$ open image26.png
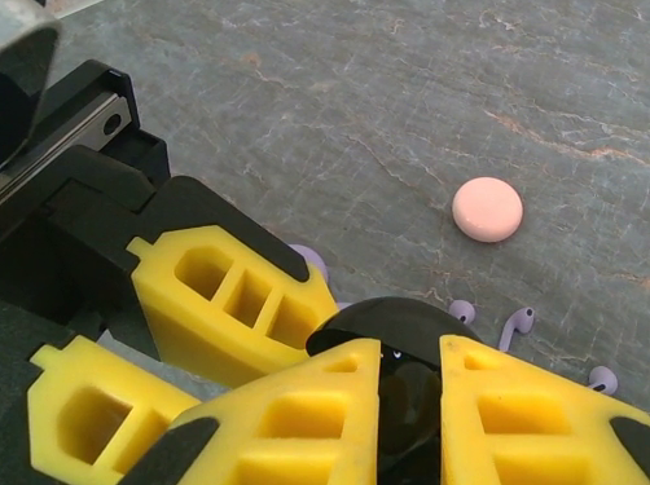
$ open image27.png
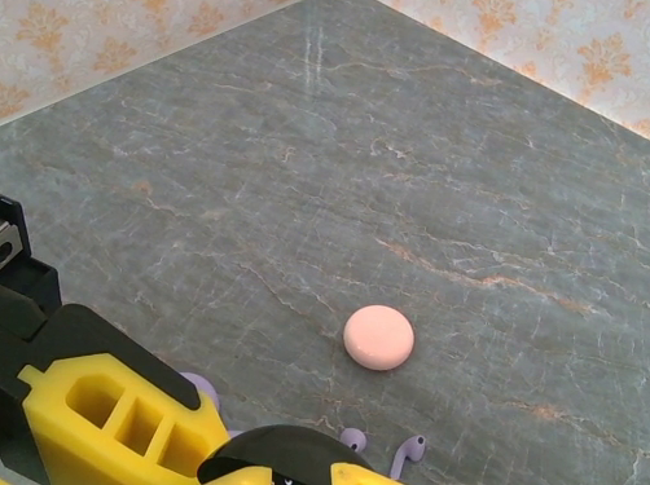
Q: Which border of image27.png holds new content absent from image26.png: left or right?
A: right
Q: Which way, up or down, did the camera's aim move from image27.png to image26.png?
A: down
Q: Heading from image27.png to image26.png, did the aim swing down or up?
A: down
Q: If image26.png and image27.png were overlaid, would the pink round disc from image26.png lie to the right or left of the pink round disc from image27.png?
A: right
